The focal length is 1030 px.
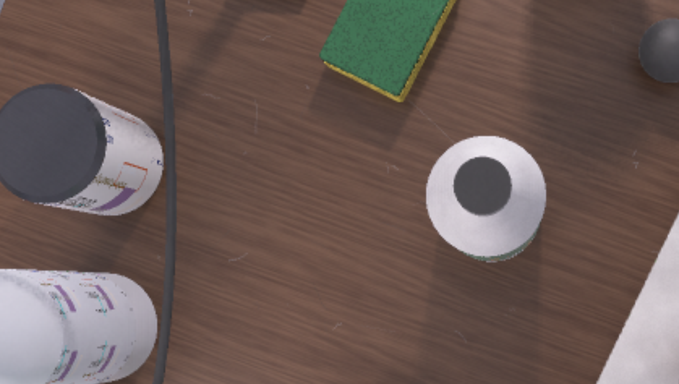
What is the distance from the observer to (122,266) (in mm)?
745

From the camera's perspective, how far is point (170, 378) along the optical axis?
732mm

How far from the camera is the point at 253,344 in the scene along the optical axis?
72.4 cm

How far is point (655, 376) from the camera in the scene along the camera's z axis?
0.67 meters

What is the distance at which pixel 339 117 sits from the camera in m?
0.73

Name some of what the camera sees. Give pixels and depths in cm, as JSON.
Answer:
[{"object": "ball", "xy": [671, 51], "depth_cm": 65.2}, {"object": "bottle", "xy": [486, 198], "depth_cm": 52.2}]

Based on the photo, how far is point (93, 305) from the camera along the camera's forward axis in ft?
2.10

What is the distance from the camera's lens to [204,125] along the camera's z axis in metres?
0.74

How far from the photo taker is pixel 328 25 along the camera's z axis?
2.416 ft
